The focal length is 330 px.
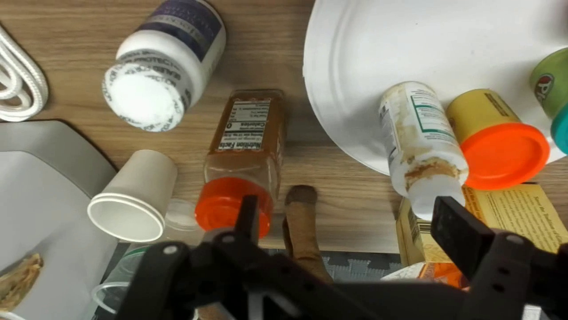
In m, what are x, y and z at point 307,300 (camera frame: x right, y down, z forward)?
(0.005, 0.034, 0.080)

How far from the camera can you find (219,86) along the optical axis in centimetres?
24.7

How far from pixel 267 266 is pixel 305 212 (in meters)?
0.211

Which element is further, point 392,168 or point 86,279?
point 86,279

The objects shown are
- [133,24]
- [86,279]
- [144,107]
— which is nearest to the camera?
[144,107]

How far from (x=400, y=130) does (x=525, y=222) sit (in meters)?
0.148

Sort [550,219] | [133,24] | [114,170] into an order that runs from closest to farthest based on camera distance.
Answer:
[133,24] → [550,219] → [114,170]

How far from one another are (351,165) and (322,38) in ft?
0.431

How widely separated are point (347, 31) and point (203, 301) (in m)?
0.167

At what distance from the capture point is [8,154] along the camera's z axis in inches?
9.80

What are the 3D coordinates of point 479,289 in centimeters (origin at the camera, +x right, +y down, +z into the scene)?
(4.9, 3.2, 8.3)

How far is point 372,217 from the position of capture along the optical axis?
1.130ft

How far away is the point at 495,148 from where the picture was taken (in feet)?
0.644

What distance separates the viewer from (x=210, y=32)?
0.189m

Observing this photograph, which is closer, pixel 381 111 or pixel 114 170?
pixel 381 111

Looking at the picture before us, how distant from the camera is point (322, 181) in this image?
0.312 m

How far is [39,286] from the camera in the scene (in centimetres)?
23.0

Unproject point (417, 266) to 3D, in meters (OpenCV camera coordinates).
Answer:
(0.102, 0.081, 0.250)

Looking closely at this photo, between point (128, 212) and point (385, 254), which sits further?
point (385, 254)

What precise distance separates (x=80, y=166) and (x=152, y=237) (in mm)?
88

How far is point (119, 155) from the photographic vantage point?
0.312 metres

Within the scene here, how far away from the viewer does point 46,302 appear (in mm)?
235

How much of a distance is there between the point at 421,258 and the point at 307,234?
9.5cm
